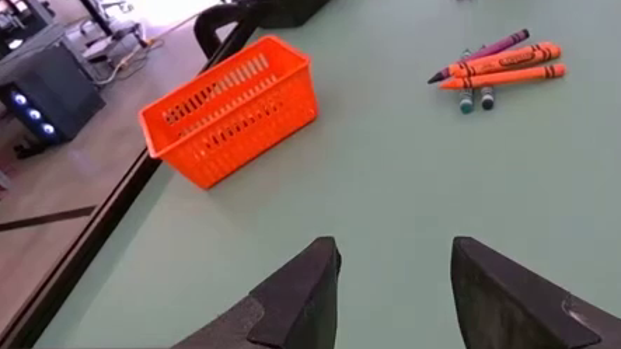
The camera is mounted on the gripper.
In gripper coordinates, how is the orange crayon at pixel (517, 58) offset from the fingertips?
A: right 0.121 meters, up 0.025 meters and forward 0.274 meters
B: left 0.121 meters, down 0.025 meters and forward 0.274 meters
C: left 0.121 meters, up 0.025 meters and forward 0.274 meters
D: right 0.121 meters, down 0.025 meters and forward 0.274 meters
A: right 0.121 meters, up 0.025 meters and forward 0.274 meters
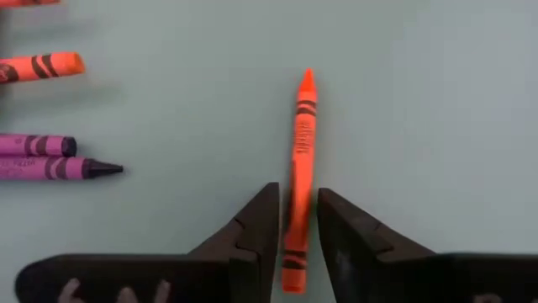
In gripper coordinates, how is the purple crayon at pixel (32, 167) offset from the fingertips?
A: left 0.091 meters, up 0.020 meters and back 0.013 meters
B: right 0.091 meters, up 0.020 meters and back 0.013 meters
A: left 0.091 meters, up 0.020 meters and back 0.013 meters
